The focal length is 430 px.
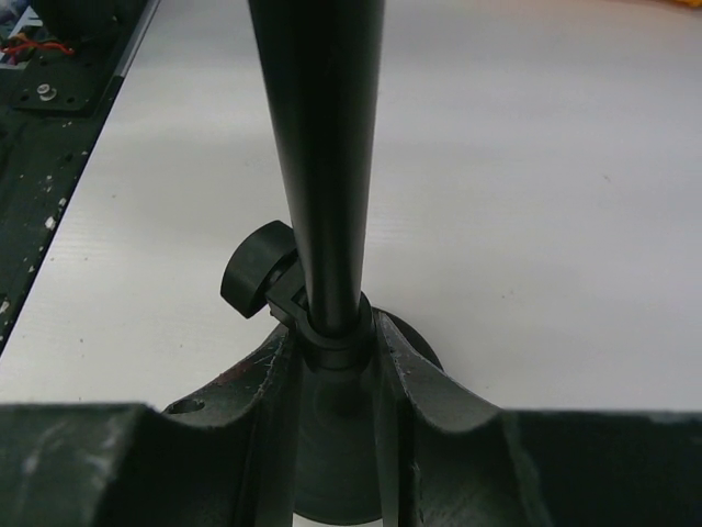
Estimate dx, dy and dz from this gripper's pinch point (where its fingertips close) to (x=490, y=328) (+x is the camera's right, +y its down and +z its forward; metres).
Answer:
(0.086, 0.016, 0.104)

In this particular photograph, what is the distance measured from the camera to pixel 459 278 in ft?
0.88

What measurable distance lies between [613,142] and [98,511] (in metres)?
0.36

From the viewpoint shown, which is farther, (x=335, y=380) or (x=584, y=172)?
(x=584, y=172)

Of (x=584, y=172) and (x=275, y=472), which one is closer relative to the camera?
(x=275, y=472)

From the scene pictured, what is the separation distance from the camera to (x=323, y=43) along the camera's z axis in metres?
0.04

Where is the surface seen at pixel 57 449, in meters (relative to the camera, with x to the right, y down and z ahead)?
(-0.022, 0.014, 0.032)

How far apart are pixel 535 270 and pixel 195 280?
21.6 cm

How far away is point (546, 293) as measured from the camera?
0.26 metres

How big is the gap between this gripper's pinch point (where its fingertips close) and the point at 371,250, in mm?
135

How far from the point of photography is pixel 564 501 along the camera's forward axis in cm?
3.0

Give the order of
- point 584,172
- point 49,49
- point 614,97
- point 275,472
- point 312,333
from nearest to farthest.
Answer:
1. point 275,472
2. point 312,333
3. point 584,172
4. point 614,97
5. point 49,49

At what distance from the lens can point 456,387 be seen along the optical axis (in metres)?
0.09

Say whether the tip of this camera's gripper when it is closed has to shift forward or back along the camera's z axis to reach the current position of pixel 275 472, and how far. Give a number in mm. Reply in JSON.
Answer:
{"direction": "back", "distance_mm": 72}

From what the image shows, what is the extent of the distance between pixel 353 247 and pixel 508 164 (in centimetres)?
25.6

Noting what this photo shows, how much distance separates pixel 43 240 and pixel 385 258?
0.783 feet

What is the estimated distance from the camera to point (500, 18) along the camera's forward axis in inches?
14.37

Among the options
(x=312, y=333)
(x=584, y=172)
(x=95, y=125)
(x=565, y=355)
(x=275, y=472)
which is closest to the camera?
(x=275, y=472)

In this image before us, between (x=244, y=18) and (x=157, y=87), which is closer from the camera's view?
(x=157, y=87)

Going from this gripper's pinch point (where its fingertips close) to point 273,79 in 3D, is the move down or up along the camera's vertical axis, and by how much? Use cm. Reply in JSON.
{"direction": "up", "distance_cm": 4.2}

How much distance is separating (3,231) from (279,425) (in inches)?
12.78

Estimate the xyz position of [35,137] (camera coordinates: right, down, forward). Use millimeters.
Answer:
(-250, -103, 337)

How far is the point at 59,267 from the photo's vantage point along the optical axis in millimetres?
289

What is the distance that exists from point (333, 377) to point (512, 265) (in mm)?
182

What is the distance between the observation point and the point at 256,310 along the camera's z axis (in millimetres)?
123

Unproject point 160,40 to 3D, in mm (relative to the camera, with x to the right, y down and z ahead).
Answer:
(-170, -203, 381)

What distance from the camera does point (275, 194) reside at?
303 millimetres
